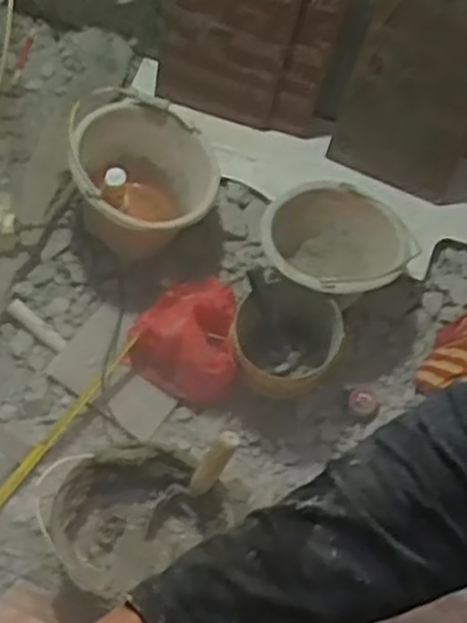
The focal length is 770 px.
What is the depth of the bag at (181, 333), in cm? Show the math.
Edges: (196, 281), (196, 405)
Physical span ~ 23.2 cm
Span in pixels = 405 - 281 = 124 px
Distance = focal length * physical span / span in pixels = 770 * 23.2 / 124 = 144.1 cm
